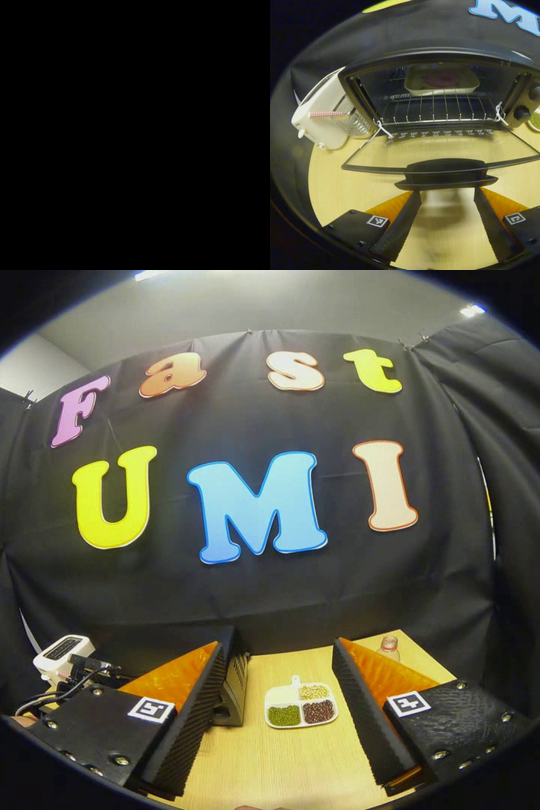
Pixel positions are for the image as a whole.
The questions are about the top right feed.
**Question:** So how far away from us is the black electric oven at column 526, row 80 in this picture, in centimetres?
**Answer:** 8.8 cm.

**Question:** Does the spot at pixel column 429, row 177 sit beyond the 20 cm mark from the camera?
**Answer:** No.

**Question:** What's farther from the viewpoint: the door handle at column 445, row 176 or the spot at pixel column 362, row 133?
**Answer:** The spot at pixel column 362, row 133.

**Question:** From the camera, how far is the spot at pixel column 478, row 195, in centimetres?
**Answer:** 10.2 cm.

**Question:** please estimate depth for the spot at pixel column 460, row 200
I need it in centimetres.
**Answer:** 15.5 cm.

